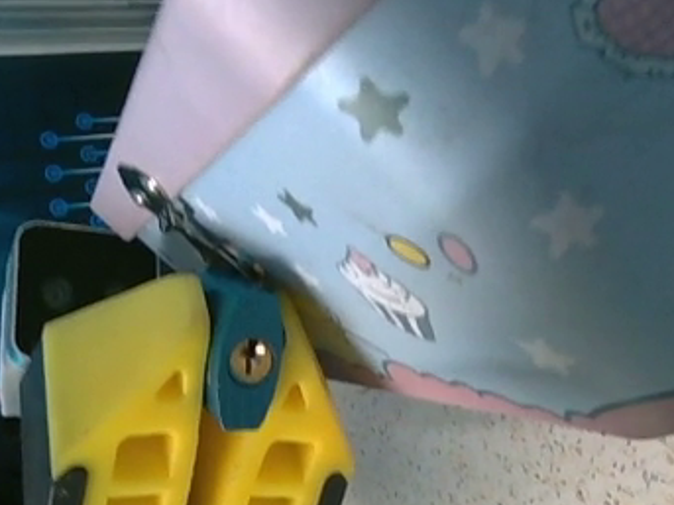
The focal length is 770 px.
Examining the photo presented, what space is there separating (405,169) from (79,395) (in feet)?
0.264

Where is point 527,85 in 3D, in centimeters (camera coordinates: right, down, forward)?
(1.8, -1.6, 7.6)

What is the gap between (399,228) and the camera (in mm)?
90

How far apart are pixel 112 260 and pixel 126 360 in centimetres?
9.7

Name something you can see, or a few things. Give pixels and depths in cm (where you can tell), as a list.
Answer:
- hasp (150, 193): 14.7 cm
- dark bluish padlock (248, 370): 13.1 cm
- pastel-blue tin box (592, 150)

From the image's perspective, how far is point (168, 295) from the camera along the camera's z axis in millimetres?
137

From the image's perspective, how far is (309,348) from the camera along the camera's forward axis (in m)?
0.141

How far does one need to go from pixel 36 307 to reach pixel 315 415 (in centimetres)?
10.4

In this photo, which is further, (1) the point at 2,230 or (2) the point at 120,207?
(1) the point at 2,230

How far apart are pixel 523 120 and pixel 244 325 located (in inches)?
2.66

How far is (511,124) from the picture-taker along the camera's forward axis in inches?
3.03

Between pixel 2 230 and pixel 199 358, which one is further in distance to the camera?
pixel 2 230

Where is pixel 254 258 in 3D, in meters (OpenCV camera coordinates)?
(-0.015, 0.001, 0.137)

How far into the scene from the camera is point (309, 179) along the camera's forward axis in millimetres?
96

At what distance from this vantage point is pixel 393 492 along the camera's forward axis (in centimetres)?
39.3

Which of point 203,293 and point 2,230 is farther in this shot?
point 2,230

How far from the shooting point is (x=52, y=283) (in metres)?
0.212

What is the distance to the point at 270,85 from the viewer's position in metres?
0.083
